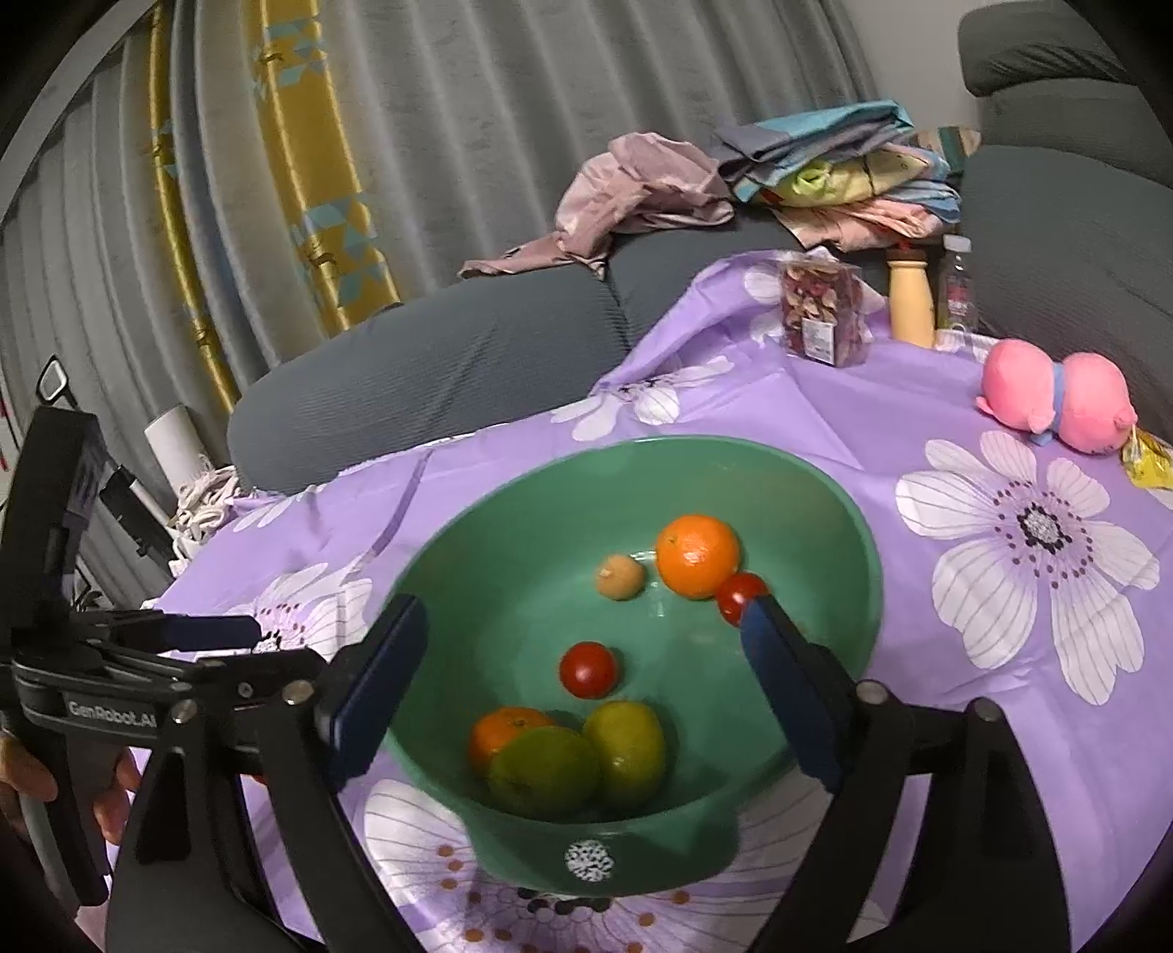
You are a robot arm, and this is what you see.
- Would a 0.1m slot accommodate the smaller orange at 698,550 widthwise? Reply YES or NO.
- YES.
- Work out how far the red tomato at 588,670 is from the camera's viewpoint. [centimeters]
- 19.3cm.
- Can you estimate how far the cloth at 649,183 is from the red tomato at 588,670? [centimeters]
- 57.0cm.
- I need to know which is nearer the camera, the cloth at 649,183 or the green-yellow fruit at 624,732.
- The green-yellow fruit.
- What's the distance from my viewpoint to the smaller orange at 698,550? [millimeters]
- 221mm.
